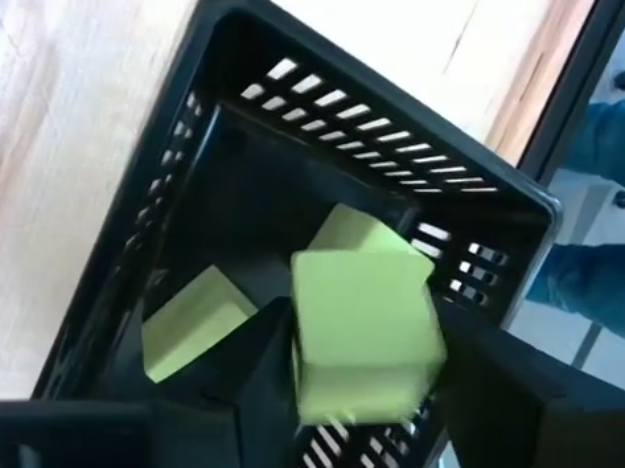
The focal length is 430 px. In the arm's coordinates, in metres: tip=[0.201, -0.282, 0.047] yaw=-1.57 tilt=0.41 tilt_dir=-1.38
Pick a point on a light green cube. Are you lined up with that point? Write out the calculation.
Light green cube: at (365, 332)
Going straight down, the gripper lands at: (356, 316)
Gap right in the picture ~ -0.009 m (as if seen from straight overhead; perspective puts the point's pixel right of the landing spot)
Gap up in the picture ~ 0.007 m (as if seen from straight overhead; perspective puts the point's pixel below the landing spot)
Picture right, in the arm's axes = (cos(yaw), sin(yaw)) = (cos(-1.57), sin(-1.57)) = (0.001, -1.000)
Picture up, in the arm's axes = (-sin(yaw), cos(yaw)) = (1.000, 0.001)
Move = gap right * picture right + gap up * picture up = -0.009 * (0.001, -1.000) + 0.007 * (1.000, 0.001) = (0.007, 0.009) m
Goal = tip + move = (0.201, -0.282) + (0.007, 0.009) = (0.208, -0.273) m
Length of the move = sqrt(0.007**2 + 0.009**2) = 0.011 m
Lined up (within 0.02 m)? 0.011 < 0.02, so yes
